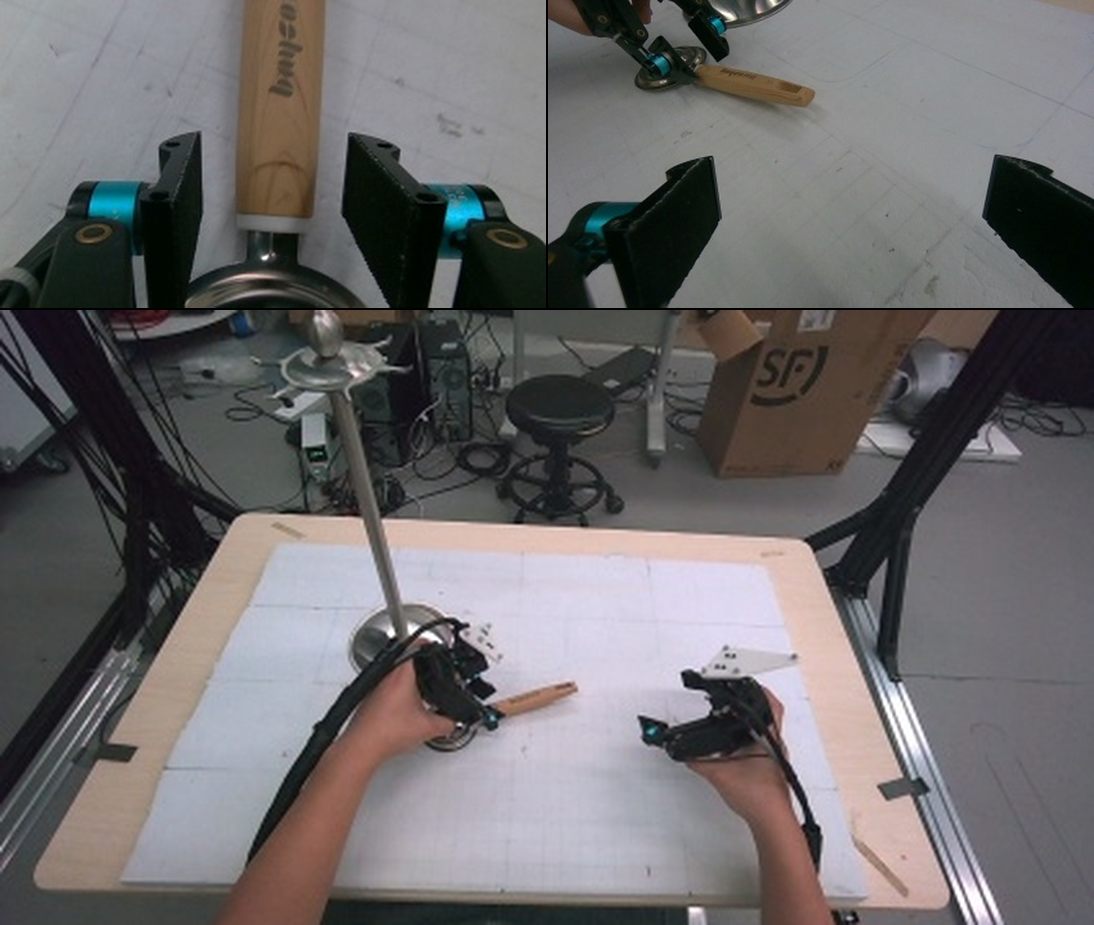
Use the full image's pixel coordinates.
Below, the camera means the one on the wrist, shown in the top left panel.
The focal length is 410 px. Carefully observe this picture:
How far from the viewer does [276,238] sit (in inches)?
4.28

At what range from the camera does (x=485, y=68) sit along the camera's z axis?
5.59 inches

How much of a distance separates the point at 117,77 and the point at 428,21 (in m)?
0.106

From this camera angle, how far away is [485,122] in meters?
0.138

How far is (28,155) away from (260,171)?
0.069m

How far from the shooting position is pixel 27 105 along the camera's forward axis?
116mm

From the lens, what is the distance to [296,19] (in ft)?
0.360

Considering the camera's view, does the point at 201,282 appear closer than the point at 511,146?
Yes

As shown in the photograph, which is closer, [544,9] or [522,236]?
[522,236]

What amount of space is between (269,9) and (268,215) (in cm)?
5.5

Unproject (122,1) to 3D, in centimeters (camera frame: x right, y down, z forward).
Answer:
(-4.9, -5.0, 12.7)

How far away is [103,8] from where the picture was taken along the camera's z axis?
12.5cm

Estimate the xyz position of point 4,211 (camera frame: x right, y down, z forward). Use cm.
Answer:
(-7.7, 1.7, 10.9)

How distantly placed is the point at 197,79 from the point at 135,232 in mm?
66

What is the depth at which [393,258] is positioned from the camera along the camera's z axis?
78mm

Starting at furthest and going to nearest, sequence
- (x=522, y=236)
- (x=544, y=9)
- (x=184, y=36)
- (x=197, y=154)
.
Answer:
(x=544, y=9) > (x=184, y=36) > (x=197, y=154) > (x=522, y=236)

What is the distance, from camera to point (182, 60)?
126mm

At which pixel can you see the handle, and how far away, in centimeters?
[281, 99], 10.7 centimeters
